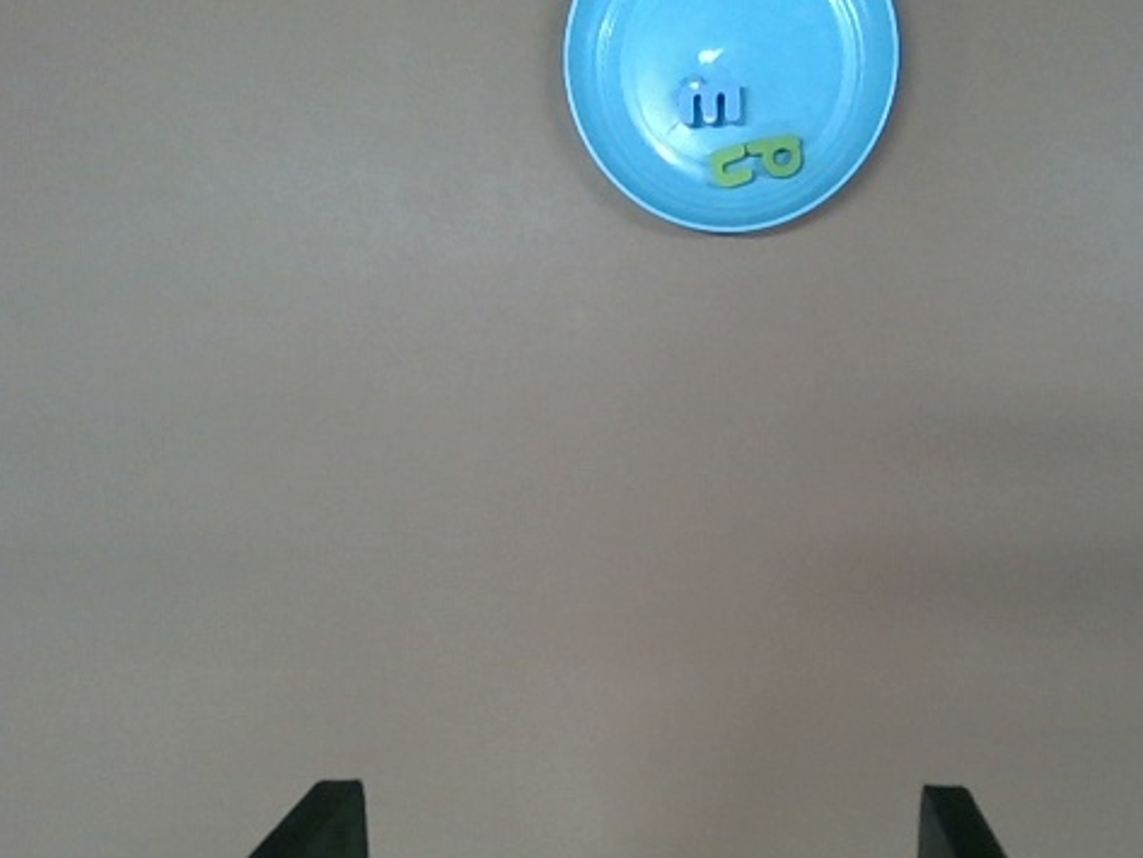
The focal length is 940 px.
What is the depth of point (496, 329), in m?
0.616
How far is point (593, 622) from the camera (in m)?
0.653
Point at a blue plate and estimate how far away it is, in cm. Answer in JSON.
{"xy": [733, 20], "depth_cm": 56.8}
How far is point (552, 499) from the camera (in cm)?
63.7
